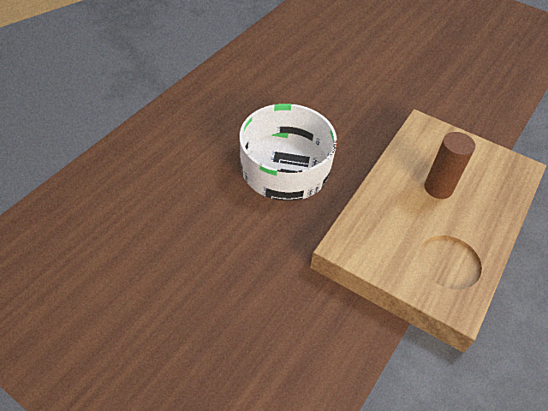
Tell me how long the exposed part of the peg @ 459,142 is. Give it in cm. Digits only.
5.1

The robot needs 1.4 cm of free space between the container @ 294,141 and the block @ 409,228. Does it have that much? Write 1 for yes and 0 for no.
1

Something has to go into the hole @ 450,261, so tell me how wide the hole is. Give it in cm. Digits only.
4.6

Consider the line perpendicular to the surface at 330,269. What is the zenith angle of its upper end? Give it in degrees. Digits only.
90

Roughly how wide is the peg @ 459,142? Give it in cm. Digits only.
2.3

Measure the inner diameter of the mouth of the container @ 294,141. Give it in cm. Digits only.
7.5

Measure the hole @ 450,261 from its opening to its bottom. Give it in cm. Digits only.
0.4

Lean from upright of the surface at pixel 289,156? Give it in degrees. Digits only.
90

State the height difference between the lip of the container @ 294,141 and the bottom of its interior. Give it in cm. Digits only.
3.2

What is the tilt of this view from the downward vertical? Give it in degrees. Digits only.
38

